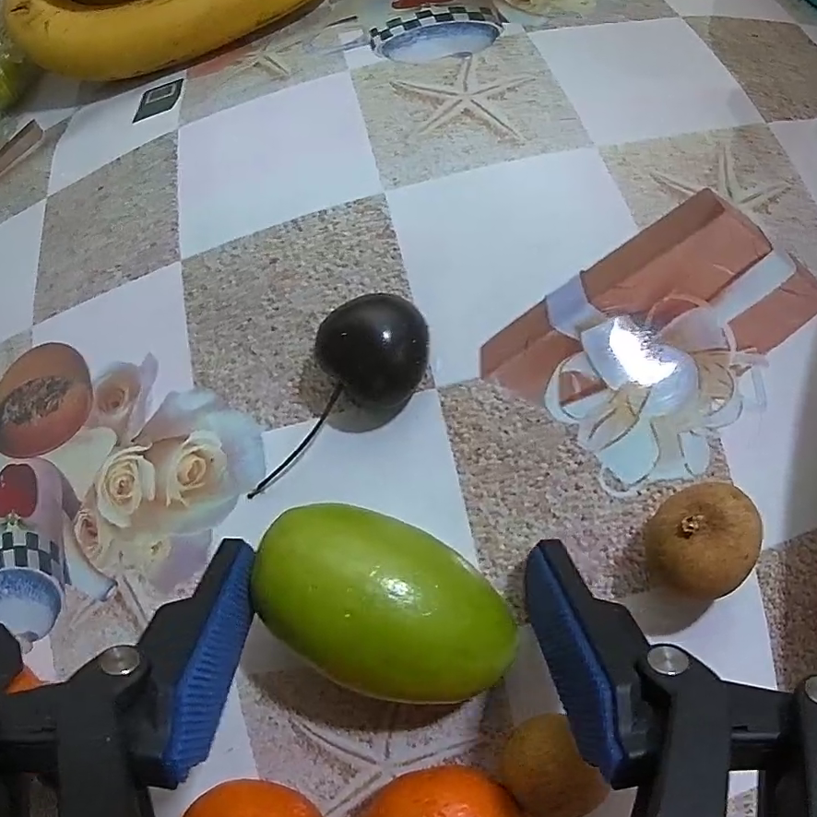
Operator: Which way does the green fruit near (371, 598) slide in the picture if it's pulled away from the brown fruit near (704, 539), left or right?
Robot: left
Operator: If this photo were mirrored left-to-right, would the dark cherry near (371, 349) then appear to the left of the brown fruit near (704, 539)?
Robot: no
